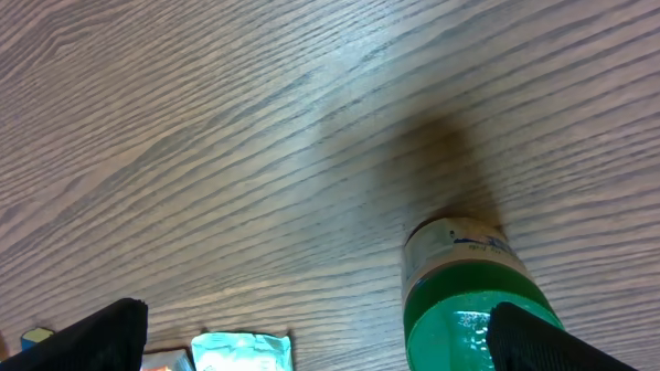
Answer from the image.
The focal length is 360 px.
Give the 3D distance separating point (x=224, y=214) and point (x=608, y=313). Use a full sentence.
Going straight from point (x=224, y=214) to point (x=608, y=313) covers 0.253 meters.
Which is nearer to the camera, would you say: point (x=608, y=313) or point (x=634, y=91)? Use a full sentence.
From the camera's viewpoint, the closer of point (x=608, y=313) and point (x=634, y=91) is point (x=634, y=91).
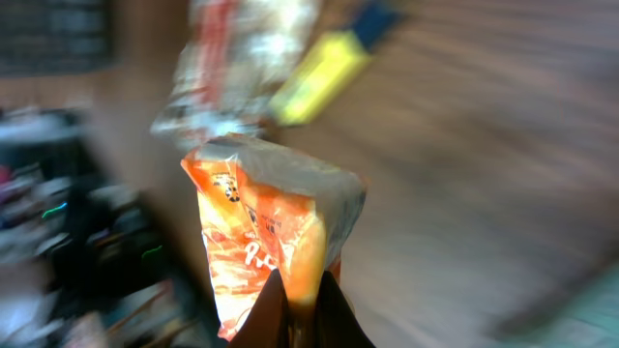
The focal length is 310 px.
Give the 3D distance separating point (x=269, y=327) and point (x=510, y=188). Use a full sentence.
Going straight from point (x=269, y=327) to point (x=510, y=188) covers 0.144 meters.
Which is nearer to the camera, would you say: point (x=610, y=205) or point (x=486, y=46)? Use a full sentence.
From the camera's viewpoint, the closer of point (x=610, y=205) and point (x=486, y=46) is point (x=610, y=205).
